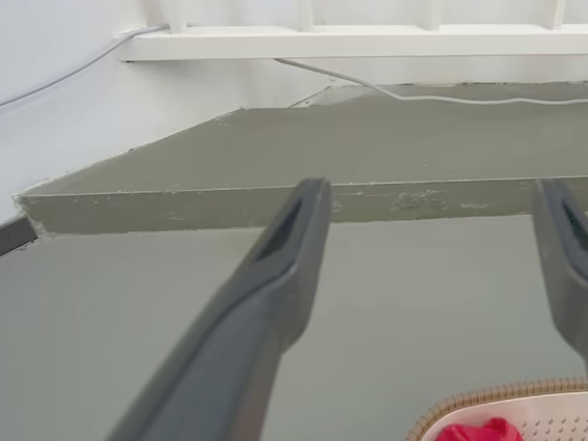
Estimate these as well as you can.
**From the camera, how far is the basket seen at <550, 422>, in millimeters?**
434 mm

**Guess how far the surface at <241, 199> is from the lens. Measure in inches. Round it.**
32 in

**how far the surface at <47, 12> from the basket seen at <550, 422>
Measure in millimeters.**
767 mm

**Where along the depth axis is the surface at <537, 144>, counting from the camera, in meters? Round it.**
0.79 m

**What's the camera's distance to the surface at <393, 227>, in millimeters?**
791 mm

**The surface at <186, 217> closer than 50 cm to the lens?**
no

